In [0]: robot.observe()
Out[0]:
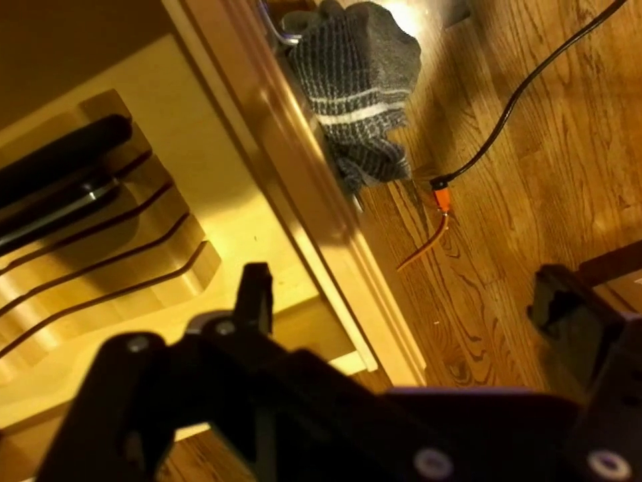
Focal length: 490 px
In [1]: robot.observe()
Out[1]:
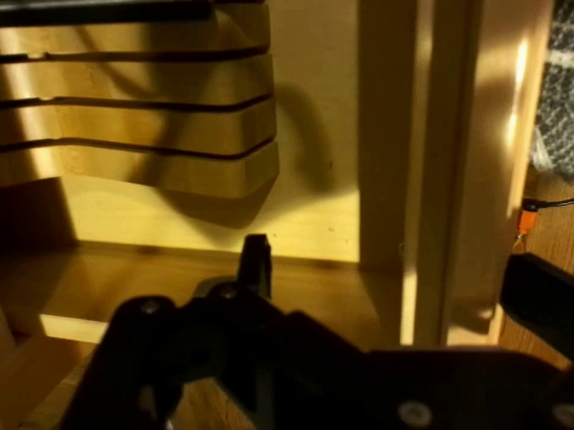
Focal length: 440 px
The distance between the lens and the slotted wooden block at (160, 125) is 20.6 centimetres.
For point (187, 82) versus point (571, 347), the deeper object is point (187, 82).
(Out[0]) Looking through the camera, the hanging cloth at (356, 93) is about 25.7 centimetres away.
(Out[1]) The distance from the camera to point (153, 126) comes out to 20.8 centimetres.
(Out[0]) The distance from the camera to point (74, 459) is 7.7 centimetres.
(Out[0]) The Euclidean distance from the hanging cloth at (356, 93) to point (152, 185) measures 14.3 centimetres.
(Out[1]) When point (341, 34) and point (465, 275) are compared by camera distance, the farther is point (341, 34).
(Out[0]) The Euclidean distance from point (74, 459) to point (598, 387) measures 9.1 centimetres.
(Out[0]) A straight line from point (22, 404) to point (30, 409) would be 0.8 centimetres long.
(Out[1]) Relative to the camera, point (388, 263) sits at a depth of 23.5 centimetres.
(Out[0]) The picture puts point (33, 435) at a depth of 39.7 centimetres.
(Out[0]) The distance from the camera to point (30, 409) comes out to 40.9 centimetres.
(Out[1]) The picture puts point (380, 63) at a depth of 19.7 centimetres.
